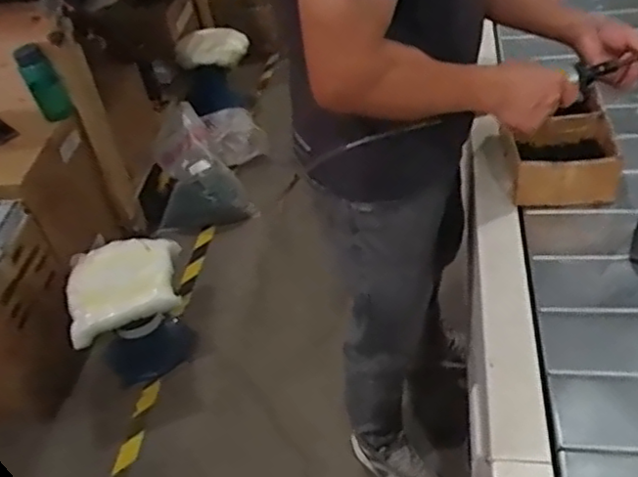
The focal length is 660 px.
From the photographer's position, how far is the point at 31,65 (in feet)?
5.547

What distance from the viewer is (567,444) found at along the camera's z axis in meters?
0.733

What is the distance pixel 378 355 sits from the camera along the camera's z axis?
1201mm

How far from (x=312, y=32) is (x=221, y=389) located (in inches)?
56.47

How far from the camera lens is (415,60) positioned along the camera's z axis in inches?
30.94

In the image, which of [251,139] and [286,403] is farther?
[251,139]

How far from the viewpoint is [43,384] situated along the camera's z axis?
68.08 inches

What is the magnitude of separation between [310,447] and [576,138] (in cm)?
112.9

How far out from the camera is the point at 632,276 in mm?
917

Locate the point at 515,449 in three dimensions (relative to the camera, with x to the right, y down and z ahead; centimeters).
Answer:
(21.8, 23.5, 73.6)

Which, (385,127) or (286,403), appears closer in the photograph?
(385,127)

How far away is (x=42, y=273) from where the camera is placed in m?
1.782

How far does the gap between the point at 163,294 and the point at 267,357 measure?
43.7cm

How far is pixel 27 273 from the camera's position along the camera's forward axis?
1.783m

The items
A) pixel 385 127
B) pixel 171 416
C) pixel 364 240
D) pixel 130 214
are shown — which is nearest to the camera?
pixel 385 127

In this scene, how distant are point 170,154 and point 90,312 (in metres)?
0.870

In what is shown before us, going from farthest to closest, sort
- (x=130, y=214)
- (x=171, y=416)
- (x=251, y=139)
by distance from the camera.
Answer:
(x=251, y=139), (x=130, y=214), (x=171, y=416)

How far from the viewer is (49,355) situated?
167.1cm

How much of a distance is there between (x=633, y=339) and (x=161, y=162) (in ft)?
6.017

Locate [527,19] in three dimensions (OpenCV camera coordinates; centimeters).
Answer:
(32.6, -34.2, 103.1)

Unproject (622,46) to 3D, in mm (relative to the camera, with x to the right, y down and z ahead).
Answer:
(460, -291, 1001)

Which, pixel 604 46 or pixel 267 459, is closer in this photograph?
pixel 604 46

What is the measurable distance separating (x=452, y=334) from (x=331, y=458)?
45.1 cm
